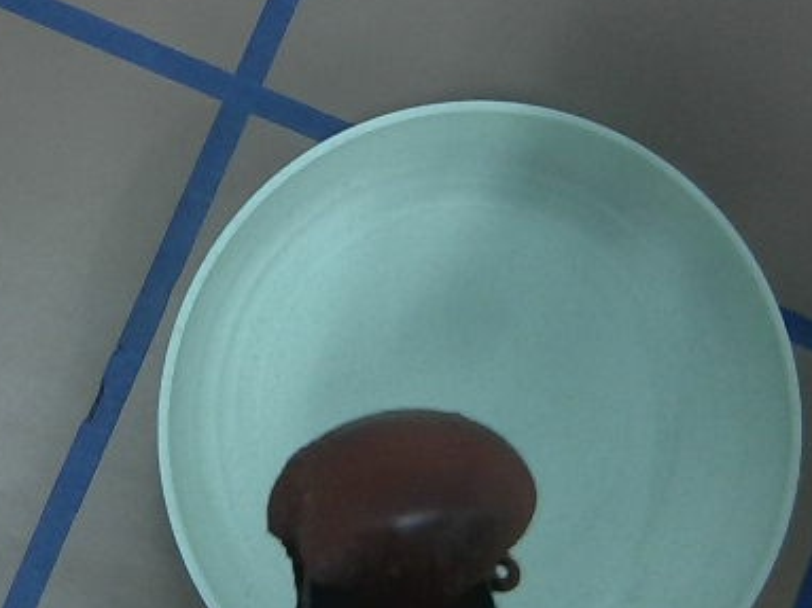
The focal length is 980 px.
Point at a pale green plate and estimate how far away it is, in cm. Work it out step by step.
Pixel: (499, 261)
Edges: (173, 339), (797, 437)
Size in the image = sqrt((797 - 173)^2 + (437 - 339)^2) = 632 px
Physical size: about 19.6 cm
Distance = focal length * physical size / size in the image = 980 * 19.6 / 632 = 30.4 cm
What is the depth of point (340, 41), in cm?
32.8
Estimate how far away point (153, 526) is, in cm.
31.5
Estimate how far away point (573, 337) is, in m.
0.325
